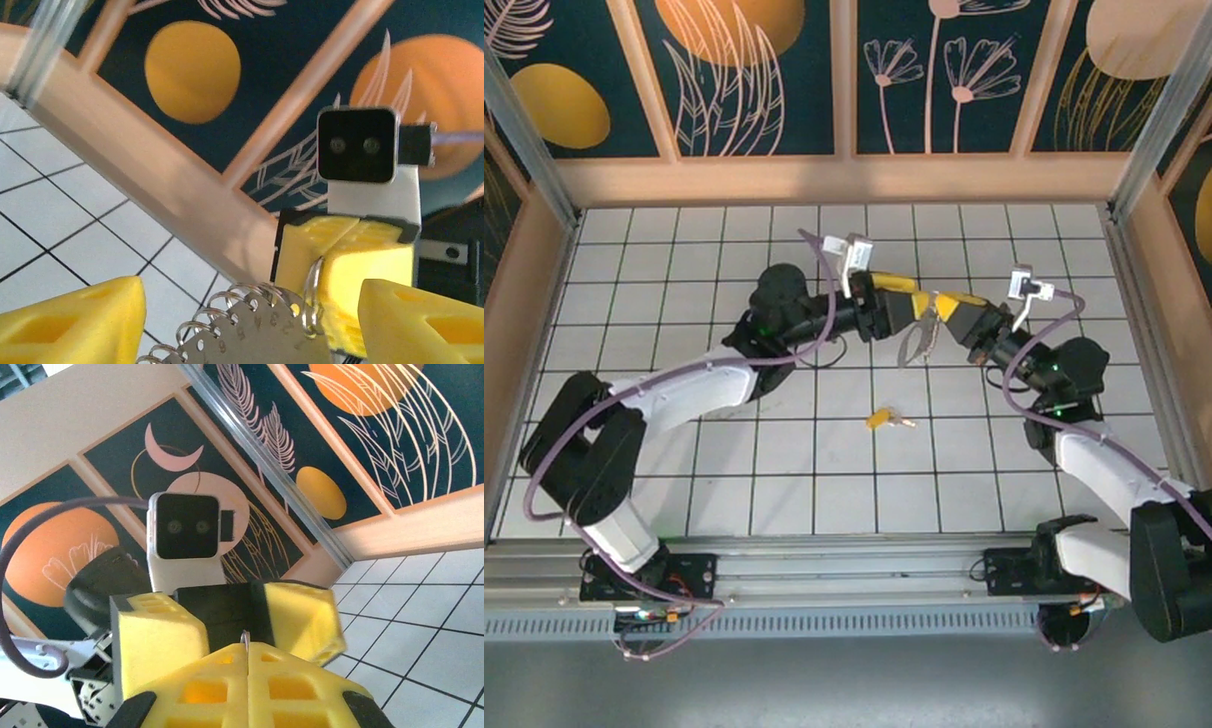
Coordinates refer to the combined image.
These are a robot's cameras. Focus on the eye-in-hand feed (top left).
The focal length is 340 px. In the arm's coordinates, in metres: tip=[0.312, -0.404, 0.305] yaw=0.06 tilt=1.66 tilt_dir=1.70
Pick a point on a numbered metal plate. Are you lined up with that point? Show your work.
Numbered metal plate: at (258, 341)
Spot straight below the gripper: (195, 356)
Gap right in the image: about 0.013 m
Gap up in the image: about 0.004 m
Image right, in the arm's axes = (cos(yaw), sin(yaw)) = (cos(0.06), sin(0.06)) = (0.998, 0.060)
Image up, in the arm's axes = (-sin(yaw), cos(yaw)) = (-0.060, 0.998)
Move = gap right * image right + gap up * image up = 0.013 * (0.998, 0.060) + 0.004 * (-0.060, 0.998) = (0.013, 0.005) m
New position = tip + move = (0.312, -0.404) + (0.013, 0.005) = (0.325, -0.399) m
Distance to move = sqrt(0.013^2 + 0.005^2) = 0.014 m
Lined up (within 0.02 m)? 0.014 < 0.02, so yes
